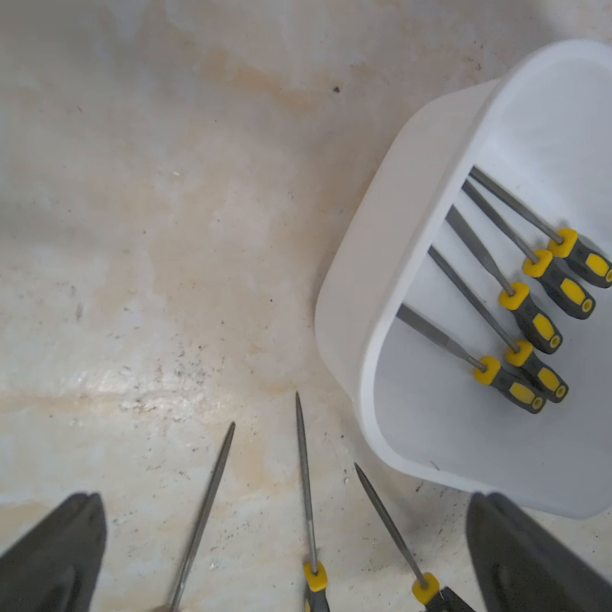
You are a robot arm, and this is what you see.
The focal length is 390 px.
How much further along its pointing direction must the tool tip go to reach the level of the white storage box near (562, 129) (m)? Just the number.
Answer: 0.127
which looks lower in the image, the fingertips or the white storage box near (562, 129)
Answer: the fingertips
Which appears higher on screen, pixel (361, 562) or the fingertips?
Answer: the fingertips
